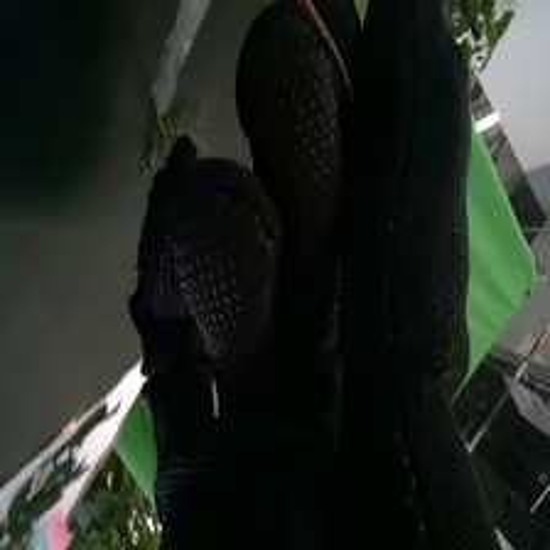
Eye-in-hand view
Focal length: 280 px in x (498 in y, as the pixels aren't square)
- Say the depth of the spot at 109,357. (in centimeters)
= 22.2
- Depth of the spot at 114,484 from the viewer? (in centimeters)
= 269.1
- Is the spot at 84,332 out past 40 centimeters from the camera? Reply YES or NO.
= NO.
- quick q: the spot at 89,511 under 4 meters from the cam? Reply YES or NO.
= YES.
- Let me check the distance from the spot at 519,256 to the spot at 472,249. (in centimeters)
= 20.9
